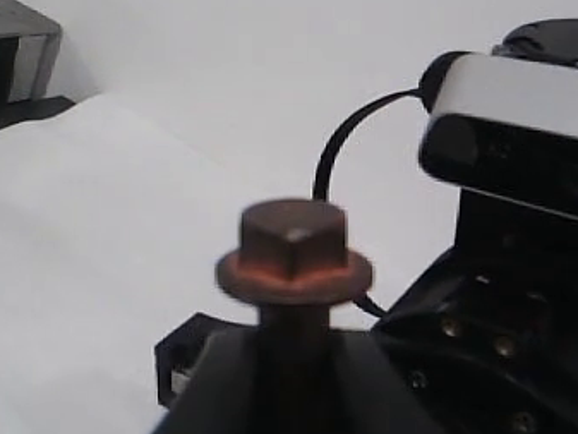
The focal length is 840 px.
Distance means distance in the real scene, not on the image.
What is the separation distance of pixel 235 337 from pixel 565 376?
3.93 inches

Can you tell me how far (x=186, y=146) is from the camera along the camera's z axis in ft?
2.752

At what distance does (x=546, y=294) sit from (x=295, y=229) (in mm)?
119

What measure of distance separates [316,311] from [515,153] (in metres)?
0.097

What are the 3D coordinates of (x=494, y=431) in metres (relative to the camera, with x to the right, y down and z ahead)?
(0.044, 0.045, 0.185)

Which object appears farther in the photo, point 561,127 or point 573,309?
point 573,309

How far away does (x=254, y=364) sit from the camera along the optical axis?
105mm

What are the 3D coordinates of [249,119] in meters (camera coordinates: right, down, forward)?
(-0.038, -0.094, 0.809)

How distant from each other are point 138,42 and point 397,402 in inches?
30.77

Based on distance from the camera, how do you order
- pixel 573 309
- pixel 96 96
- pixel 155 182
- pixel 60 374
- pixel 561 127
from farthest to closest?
1. pixel 96 96
2. pixel 155 182
3. pixel 60 374
4. pixel 573 309
5. pixel 561 127

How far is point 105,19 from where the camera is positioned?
84.2cm

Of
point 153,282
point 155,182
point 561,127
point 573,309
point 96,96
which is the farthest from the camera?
point 96,96

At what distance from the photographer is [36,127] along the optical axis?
76.2 centimetres

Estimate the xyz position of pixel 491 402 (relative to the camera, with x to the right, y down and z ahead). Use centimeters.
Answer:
(4.3, 3.9, 18.4)

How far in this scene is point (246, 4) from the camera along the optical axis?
77.5 cm

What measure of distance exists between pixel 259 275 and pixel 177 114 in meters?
0.752

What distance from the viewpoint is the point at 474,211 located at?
0.717 feet

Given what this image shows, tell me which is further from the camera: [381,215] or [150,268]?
[381,215]

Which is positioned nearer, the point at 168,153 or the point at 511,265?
the point at 511,265

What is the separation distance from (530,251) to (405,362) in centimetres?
4.8

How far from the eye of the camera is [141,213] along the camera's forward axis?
0.699 metres

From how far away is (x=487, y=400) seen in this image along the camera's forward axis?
7.23 inches

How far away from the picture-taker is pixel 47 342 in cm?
51.8
